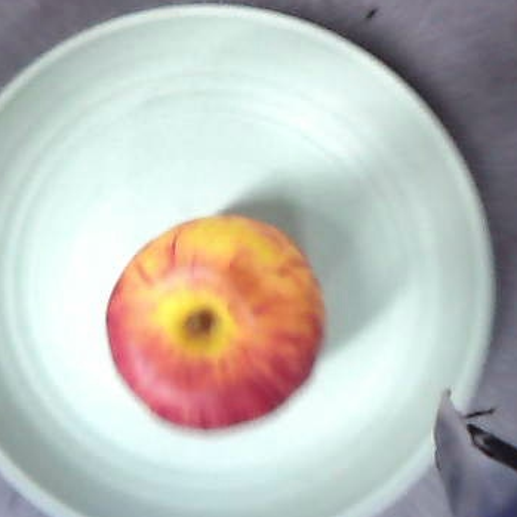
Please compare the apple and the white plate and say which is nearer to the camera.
apple
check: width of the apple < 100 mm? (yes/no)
yes
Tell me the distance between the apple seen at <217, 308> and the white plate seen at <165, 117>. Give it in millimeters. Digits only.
89
